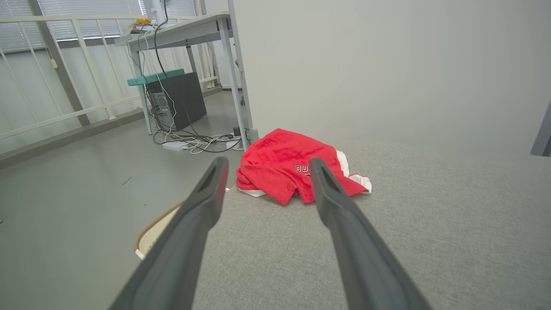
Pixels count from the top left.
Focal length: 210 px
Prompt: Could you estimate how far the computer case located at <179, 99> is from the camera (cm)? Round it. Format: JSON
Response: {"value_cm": 179}

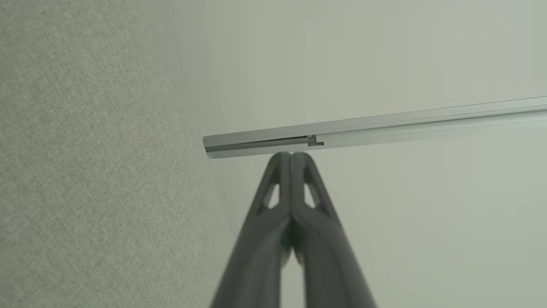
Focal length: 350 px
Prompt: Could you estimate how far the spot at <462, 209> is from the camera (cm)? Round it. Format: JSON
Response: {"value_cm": 73}

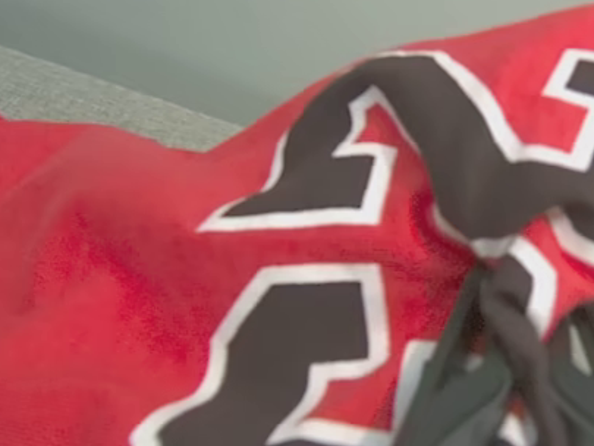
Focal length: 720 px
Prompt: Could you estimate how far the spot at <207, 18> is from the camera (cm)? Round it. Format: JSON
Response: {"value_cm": 53}

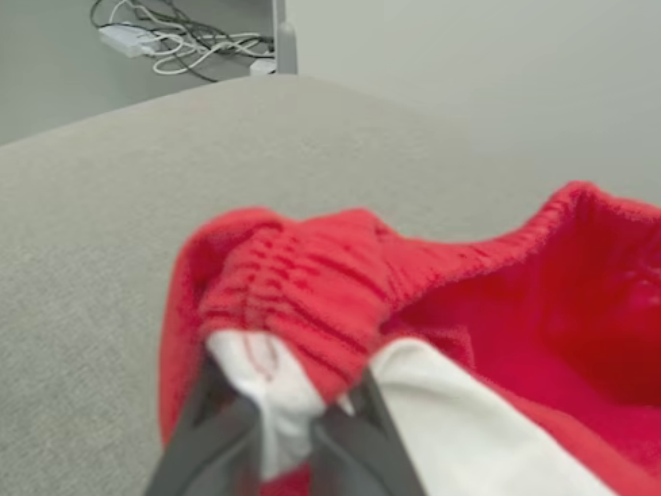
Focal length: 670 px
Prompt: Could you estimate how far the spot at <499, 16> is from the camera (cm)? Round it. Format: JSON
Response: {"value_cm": 74}

